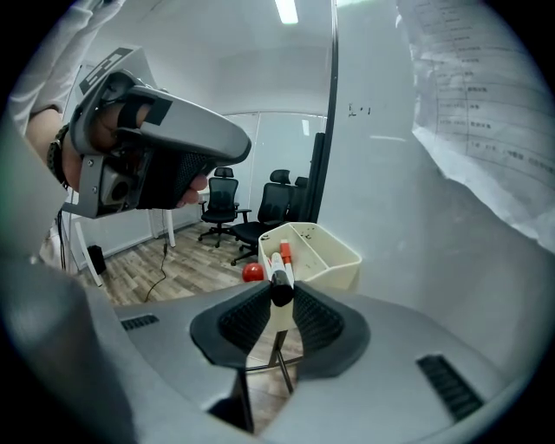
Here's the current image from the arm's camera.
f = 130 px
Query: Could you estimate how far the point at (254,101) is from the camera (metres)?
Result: 1.93 m.
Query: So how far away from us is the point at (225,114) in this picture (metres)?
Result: 2.08 m.
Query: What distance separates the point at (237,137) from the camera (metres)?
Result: 0.08 m.
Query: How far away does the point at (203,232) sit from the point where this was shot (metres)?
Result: 2.14 m.
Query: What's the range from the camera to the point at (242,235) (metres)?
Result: 1.36 m.
